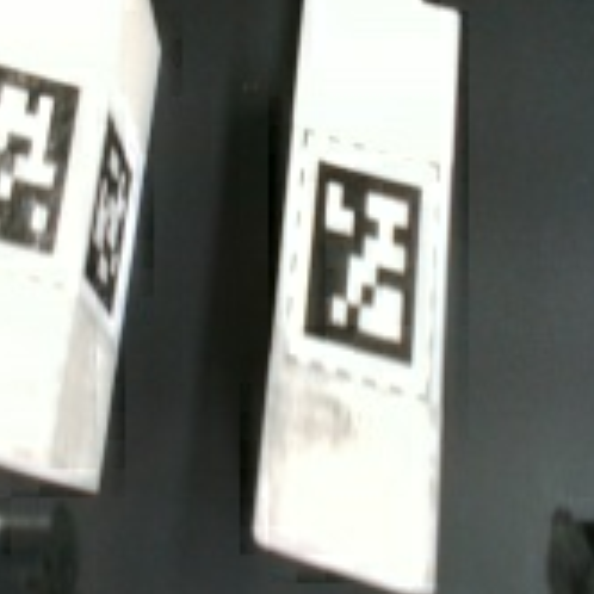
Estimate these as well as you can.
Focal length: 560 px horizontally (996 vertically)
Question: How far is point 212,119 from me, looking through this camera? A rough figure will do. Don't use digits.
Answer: one hundred forty-one millimetres

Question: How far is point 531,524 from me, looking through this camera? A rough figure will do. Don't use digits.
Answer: one hundred thirty-one millimetres

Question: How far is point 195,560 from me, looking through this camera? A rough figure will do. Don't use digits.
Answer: one hundred twenty-five millimetres

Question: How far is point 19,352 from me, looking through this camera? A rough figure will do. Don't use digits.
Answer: one hundred millimetres

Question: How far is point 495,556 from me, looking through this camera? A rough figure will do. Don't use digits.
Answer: one hundred twenty-nine millimetres

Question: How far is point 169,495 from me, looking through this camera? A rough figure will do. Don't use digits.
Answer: one hundred twenty-seven millimetres

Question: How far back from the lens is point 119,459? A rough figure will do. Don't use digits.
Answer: one hundred twenty-seven millimetres

